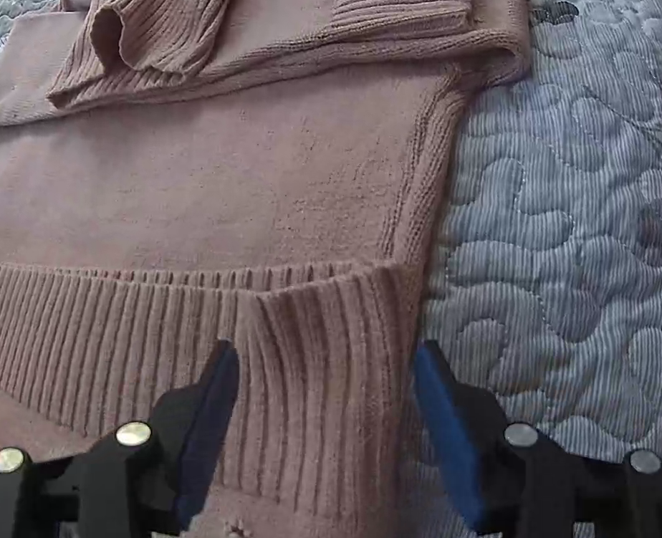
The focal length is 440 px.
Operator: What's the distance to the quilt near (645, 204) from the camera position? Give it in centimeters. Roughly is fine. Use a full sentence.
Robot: The z-distance from the camera to the quilt near (645, 204) is 14 cm.
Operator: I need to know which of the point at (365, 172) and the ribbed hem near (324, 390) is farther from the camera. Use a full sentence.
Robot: Looking at the point at (365, 172) and the ribbed hem near (324, 390), the one further back is the point at (365, 172).
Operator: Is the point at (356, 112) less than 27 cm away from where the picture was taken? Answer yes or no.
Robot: Yes
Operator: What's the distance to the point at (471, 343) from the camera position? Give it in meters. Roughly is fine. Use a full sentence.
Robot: The point at (471, 343) lies at roughly 0.15 m from the camera.
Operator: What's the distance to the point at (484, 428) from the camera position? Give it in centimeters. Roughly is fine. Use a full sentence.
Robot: The point at (484, 428) lies at roughly 8 cm from the camera.
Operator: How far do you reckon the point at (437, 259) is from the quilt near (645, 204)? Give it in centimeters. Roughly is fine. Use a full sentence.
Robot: A string stretched from the point at (437, 259) to the quilt near (645, 204) would measure 9 cm.
